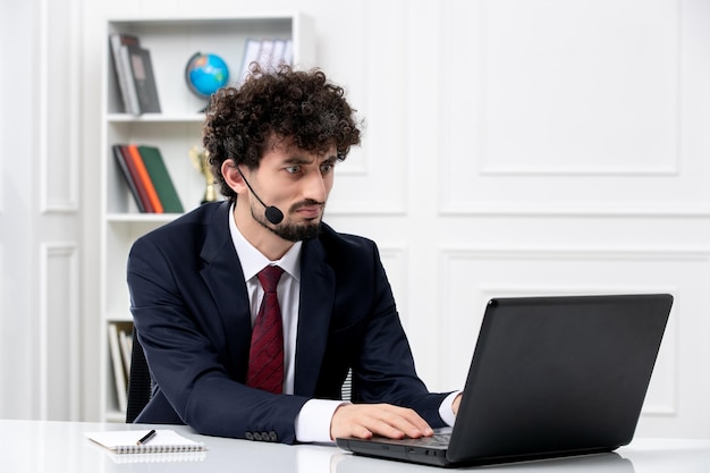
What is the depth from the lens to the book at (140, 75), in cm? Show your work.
Edges: (133, 45), (146, 113)
True size across the view ~ 28.1 cm
Apparent size = sqrt((146 - 133)**2 + (113 - 45)**2) = 69 px
Focal length ~ 1060 px
Distance from the camera = focal length * true size / apparent size = 1060 * 28.1 / 69 = 431.7 cm
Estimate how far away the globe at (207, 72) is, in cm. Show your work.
Edges: (207, 53), (207, 98)
True size across the view ~ 18.2 cm
Apparent size = 98 - 53 = 45 px
Distance from the camera = focal length * true size / apparent size = 1060 * 18.2 / 45 = 428.7 cm
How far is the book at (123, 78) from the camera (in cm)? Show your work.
Edges: (124, 33), (126, 112)
True size across the view ~ 31.4 cm
Apparent size = sqrt((126 - 124)**2 + (112 - 33)**2) = 79 px
Distance from the camera = focal length * true size / apparent size = 1060 * 31.4 / 79 = 421.3 cm
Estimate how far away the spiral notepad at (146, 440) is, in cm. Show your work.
Edges: (97, 444), (201, 442)
True size across the view ~ 15.6 cm
Apparent size = sqrt((201 - 97)**2 + (444 - 442)**2) = 104 px
Distance from the camera = focal length * true size / apparent size = 1060 * 15.6 / 104 = 159.0 cm
